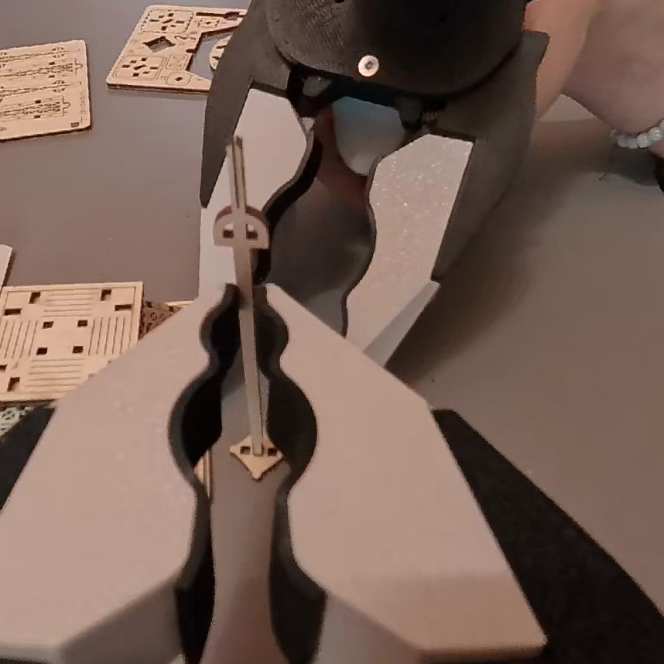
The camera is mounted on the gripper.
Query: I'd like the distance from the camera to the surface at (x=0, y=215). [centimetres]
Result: approximately 26.8 cm
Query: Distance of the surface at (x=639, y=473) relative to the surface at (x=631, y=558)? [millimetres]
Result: approximately 30 mm
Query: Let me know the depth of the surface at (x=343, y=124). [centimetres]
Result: approximately 21.6 cm
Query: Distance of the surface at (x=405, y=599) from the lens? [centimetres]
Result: approximately 7.0 cm
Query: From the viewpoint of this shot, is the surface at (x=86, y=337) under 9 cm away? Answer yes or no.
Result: no
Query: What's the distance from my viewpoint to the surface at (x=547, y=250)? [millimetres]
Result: approximately 276 mm
